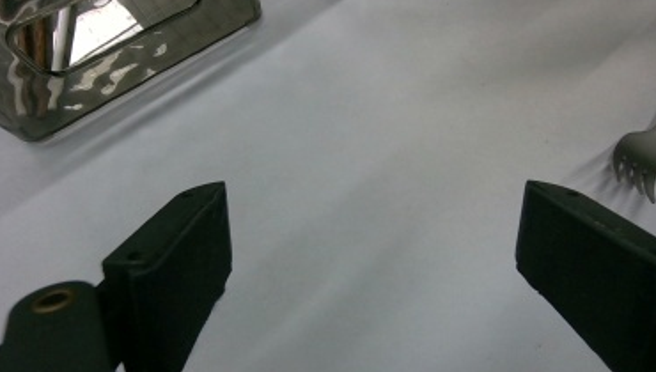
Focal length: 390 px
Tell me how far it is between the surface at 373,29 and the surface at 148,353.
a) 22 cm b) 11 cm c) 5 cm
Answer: a
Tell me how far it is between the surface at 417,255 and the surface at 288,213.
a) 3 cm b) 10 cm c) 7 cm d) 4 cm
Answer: c
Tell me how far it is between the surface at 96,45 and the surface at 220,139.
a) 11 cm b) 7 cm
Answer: b
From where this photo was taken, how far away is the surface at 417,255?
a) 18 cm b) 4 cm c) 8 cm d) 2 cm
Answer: a
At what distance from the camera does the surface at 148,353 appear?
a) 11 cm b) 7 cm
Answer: b
